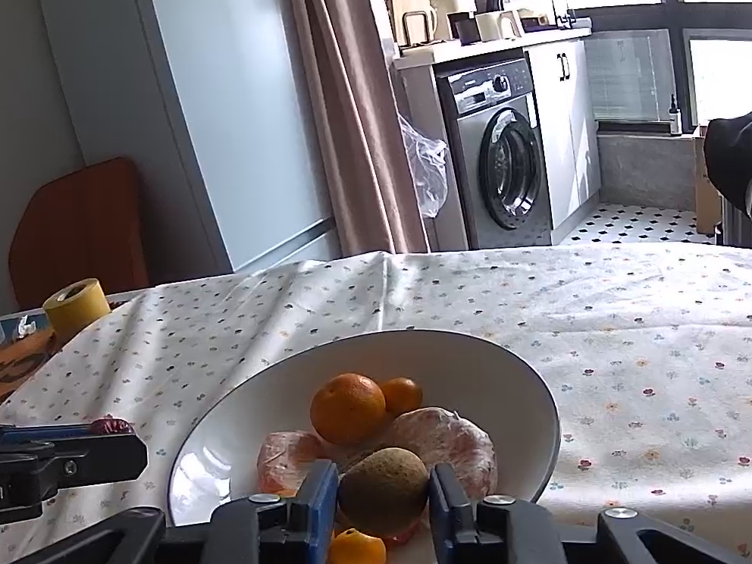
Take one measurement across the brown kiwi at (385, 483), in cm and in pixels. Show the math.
Real size ~ 2.2 cm
Edge pixels: (369, 534), (398, 447)
Size in pixels = sqrt((398 - 369)**2 + (534 - 447)**2) = 92 px
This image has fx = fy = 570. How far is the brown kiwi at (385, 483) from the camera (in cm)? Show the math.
Distance from the camera = focal length * real size / size in pixels = 570 * 2.2 / 92 = 13.6 cm
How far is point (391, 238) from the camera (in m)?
1.40
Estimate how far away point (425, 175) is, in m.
1.55
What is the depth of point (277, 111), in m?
1.17
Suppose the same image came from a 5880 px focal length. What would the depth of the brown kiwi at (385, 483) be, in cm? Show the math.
Distance from the camera = focal length * real size / size in pixels = 5880 * 2.2 / 92 = 140.6 cm
